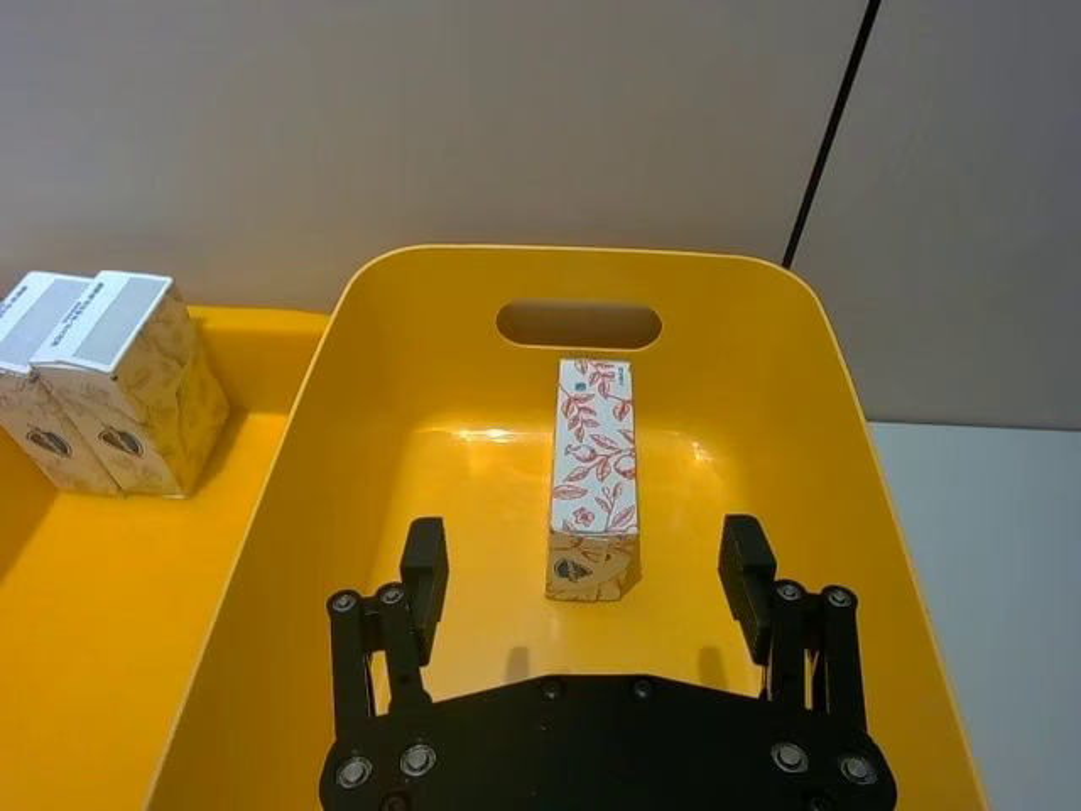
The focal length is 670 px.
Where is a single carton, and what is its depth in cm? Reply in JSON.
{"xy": [595, 473], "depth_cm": 28.4}
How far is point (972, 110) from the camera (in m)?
0.25
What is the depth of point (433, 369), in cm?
35.0
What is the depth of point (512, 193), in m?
0.29
